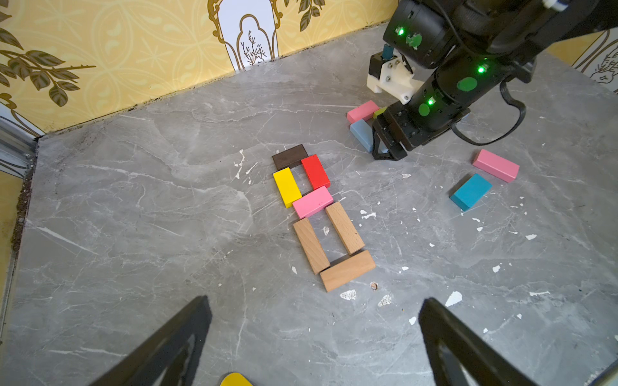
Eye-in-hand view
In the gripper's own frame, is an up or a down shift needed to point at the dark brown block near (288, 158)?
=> Down.
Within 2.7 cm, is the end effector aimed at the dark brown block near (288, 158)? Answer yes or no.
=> No.
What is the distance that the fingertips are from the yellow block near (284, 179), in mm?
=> About 278 mm.
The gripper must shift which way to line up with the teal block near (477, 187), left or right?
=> Right.
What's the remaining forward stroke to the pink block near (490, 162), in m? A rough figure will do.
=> About 0.27 m.
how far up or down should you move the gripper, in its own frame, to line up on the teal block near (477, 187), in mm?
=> Down: 66 mm.
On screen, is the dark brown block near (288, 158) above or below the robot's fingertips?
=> Above.
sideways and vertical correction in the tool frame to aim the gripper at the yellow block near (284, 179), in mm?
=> Left: 44 mm, then down: 65 mm.
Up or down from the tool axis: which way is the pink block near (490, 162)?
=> Down.
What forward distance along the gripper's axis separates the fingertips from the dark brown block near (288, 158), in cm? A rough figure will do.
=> About 30 cm.
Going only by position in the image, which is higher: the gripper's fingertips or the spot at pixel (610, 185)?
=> The spot at pixel (610, 185).
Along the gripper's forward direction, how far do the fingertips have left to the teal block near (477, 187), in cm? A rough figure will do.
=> About 24 cm.
